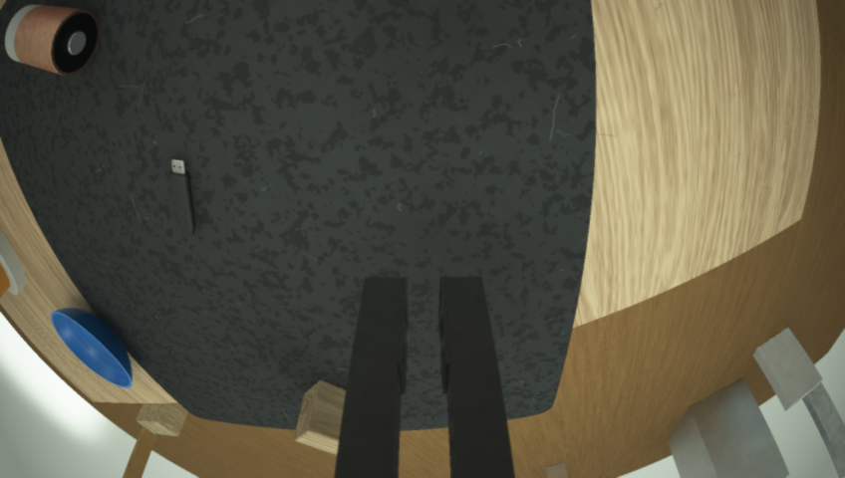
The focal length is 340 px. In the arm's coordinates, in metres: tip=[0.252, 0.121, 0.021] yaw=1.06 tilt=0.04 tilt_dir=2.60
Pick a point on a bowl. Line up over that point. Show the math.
Bowl: at (91, 347)
Spot straight below the gripper: (422, 209)
Offset right in the picture: about -0.353 m
Offset up in the picture: about -0.145 m
Picture right, in the arm's axes = (cos(yaw), sin(yaw)) = (cos(1.06), sin(1.06)) = (0.489, 0.872)
Picture up, in the arm's axes = (-sin(yaw), cos(yaw)) = (-0.872, 0.489)
Move = offset right * picture right + offset up * picture up = -0.353 * (0.489, 0.872) + (-0.145) * (-0.872, 0.489) = (-0.046, -0.379) m
Goal = tip + move = (0.252, 0.121) + (-0.046, -0.379) = (0.206, -0.258) m
Distance to move = sqrt((-0.046)^2 + (-0.379)^2) = 0.382 m
Already lined up (within 0.02 m)? 0.382 >= 0.02, so no
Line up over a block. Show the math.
Block: at (321, 417)
Spot straight below the gripper: (422, 209)
Offset right in the picture: about -0.071 m
Offset up in the picture: about -0.145 m
Picture right, in the arm's axes = (cos(yaw), sin(yaw)) = (cos(1.06), sin(1.06)) = (0.489, 0.872)
Picture up, in the arm's axes = (-sin(yaw), cos(yaw)) = (-0.872, 0.489)
Move = offset right * picture right + offset up * picture up = -0.071 * (0.489, 0.872) + (-0.145) * (-0.872, 0.489) = (0.092, -0.133) m
Goal = tip + move = (0.252, 0.121) + (0.092, -0.133) = (0.344, -0.012) m
Distance to move = sqrt(0.092^2 + (-0.133)^2) = 0.162 m
Already lined up (within 0.02 m)? 0.162 >= 0.02, so no
